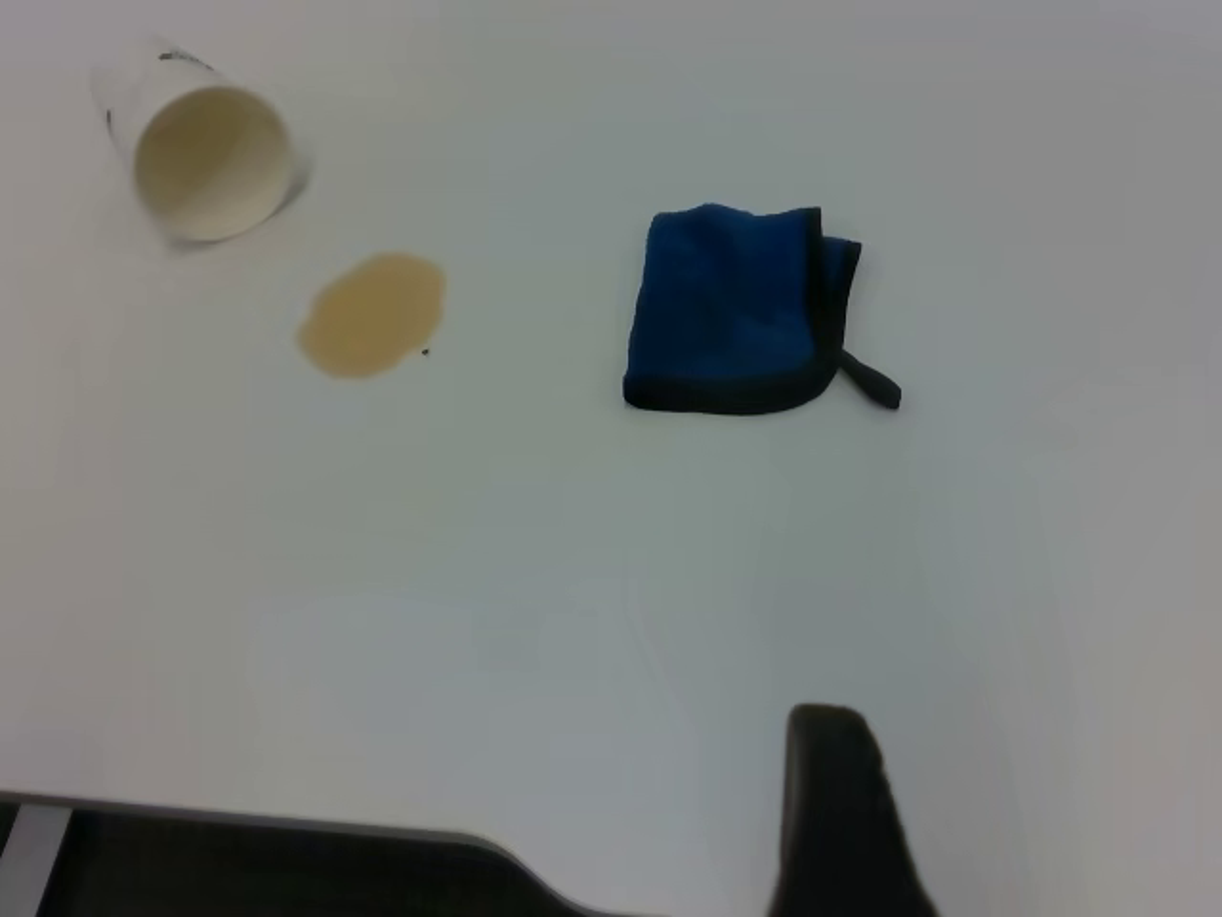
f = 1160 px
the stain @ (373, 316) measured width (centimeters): 8.5
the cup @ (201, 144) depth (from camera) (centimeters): 63.7
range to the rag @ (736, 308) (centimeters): 59.1
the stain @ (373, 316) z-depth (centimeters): 62.3
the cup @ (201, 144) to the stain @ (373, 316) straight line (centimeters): 13.5
